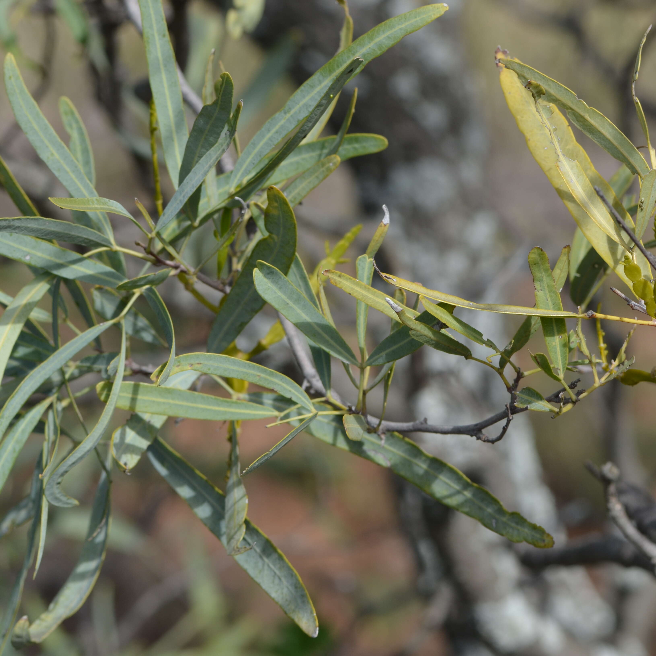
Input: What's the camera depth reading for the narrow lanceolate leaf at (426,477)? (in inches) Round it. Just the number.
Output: 7
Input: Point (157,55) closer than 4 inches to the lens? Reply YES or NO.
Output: NO
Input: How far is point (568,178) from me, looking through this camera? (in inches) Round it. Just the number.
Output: 6
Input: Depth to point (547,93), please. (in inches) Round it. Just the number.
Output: 6
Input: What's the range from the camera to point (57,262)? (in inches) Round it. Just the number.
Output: 7
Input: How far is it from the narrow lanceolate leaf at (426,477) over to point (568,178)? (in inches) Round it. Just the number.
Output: 3
